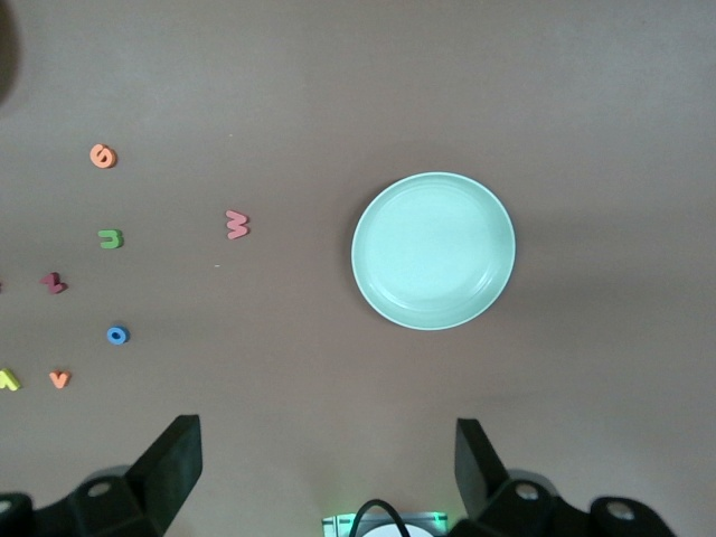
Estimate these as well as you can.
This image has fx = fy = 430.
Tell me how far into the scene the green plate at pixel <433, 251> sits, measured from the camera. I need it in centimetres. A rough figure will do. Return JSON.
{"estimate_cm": 54}
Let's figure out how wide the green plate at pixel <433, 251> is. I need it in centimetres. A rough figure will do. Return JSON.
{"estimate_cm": 20}
